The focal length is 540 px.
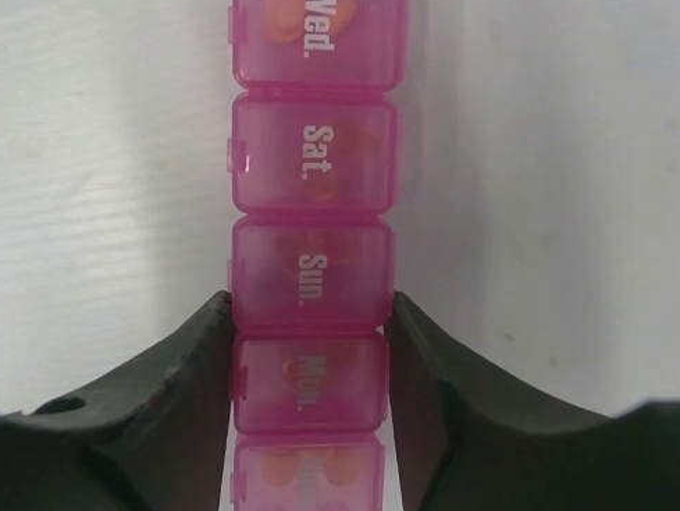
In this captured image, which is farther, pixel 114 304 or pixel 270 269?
pixel 114 304

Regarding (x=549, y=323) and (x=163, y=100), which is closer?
(x=163, y=100)

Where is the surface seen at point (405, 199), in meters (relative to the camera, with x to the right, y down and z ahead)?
(0.018, -0.016, 0.153)

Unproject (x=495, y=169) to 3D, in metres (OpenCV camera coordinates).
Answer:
(0.043, -0.024, 0.152)

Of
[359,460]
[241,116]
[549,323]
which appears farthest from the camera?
[549,323]

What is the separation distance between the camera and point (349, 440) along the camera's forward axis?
0.457ft

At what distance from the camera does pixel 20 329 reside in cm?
15.5

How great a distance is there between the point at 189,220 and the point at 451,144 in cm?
7.6

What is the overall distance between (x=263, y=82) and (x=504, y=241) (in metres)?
0.082

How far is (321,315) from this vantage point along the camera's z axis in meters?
0.132

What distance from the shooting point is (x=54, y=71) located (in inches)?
5.46

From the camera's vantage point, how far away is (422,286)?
15.9 cm

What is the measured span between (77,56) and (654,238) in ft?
0.555

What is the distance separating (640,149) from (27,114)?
16.9 centimetres

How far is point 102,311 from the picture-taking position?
0.508ft

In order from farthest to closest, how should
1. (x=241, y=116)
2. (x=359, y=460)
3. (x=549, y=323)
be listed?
(x=549, y=323)
(x=359, y=460)
(x=241, y=116)

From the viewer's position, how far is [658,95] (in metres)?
0.150

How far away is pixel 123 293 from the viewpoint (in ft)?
0.505

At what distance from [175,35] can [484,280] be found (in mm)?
109

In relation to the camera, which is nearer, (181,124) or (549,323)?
(181,124)

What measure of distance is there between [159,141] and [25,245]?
0.049m

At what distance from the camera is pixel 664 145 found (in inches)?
6.04

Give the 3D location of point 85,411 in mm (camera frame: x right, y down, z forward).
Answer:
(-33, 20, 68)
